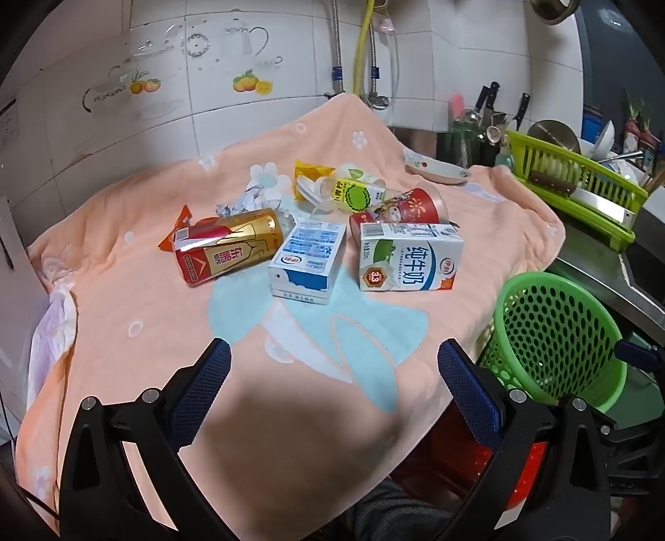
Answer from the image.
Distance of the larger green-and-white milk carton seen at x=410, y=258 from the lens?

Roughly 25.5 cm from the viewpoint.

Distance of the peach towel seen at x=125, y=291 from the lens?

Roughly 29.2 cm from the viewpoint.

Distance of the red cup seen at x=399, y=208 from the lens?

Roughly 30.5 cm from the viewpoint.

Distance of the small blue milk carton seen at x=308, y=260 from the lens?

Roughly 26.3 cm from the viewpoint.

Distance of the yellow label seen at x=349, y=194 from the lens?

Roughly 41.6 cm from the viewpoint.

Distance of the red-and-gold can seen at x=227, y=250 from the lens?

Roughly 29.0 cm from the viewpoint.

